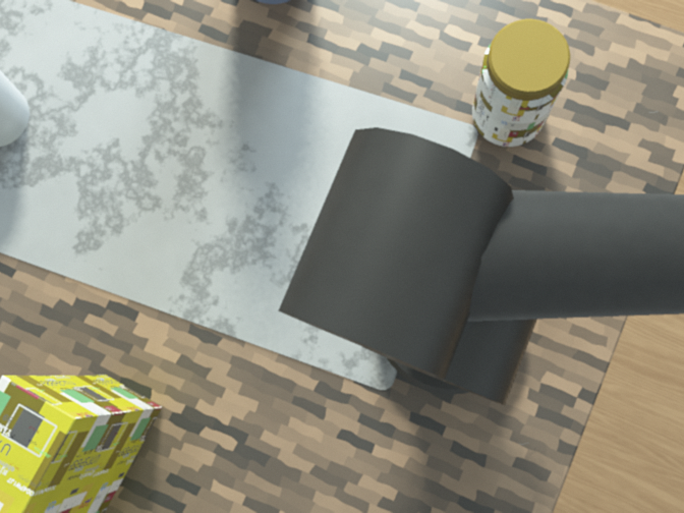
the spot at (64, 454) vs the spot at (342, 164) farther:
spot at (64, 454)
the jar near (520, 81) observed depth (meters):
0.512
depth at the spot at (206, 158) (meters):
0.650
distance camera to the spot at (17, 31) (meters):
0.689
